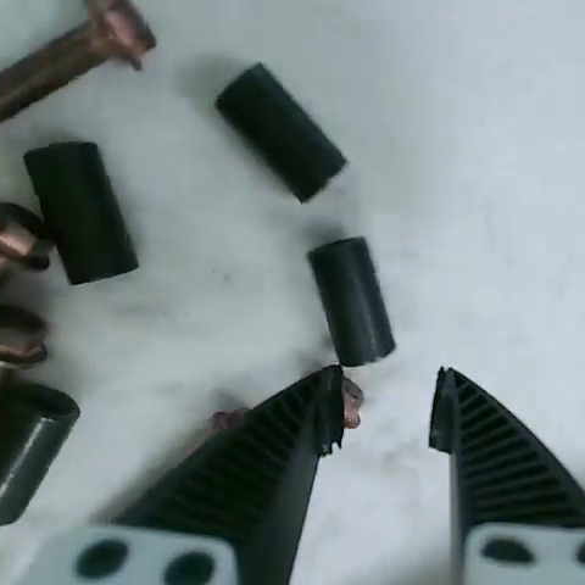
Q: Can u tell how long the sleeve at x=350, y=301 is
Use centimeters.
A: 3.5cm
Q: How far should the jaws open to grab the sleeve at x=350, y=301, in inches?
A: 0.7in
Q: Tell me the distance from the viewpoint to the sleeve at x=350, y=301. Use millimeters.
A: 152mm
